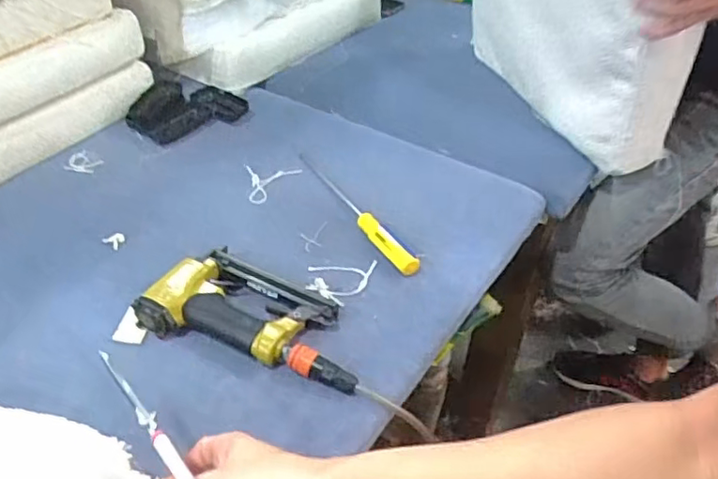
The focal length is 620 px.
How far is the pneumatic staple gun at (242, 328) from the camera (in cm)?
70.9
